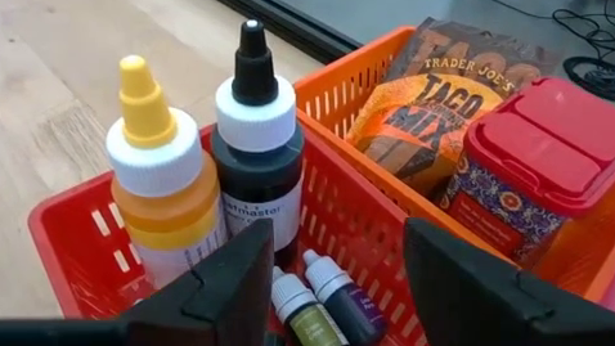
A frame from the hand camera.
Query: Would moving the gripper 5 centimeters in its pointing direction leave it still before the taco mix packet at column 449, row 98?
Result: Yes
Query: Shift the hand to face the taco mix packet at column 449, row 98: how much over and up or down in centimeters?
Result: right: 7.3 / up: 0.9
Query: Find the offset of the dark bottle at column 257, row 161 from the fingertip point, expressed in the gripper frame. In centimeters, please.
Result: left: 2.4 / up: 0.6 / forward: 3.7
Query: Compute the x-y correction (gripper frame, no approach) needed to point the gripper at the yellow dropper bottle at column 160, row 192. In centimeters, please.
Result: left: 5.1 / up: 0.4
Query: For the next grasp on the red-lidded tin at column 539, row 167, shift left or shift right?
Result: right
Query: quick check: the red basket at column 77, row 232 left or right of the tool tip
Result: left
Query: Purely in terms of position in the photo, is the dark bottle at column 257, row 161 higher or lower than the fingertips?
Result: Higher
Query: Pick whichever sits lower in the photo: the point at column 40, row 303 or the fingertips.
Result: The point at column 40, row 303
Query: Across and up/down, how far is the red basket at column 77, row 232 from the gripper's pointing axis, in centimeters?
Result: left: 9.6 / down: 2.7
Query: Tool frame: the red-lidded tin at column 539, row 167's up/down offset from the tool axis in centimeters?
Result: up: 0.5
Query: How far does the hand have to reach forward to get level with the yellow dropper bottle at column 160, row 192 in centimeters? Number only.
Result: 1.6
